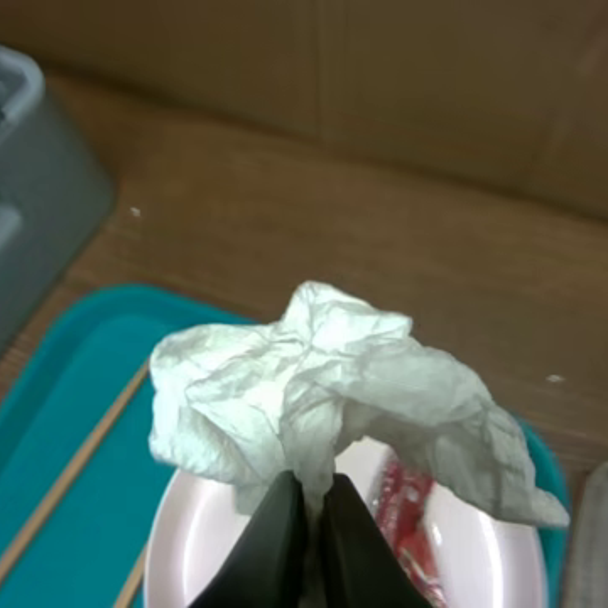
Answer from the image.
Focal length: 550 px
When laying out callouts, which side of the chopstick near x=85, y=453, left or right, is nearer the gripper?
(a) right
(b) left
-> a
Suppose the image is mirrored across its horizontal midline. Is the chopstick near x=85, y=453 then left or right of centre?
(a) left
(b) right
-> a
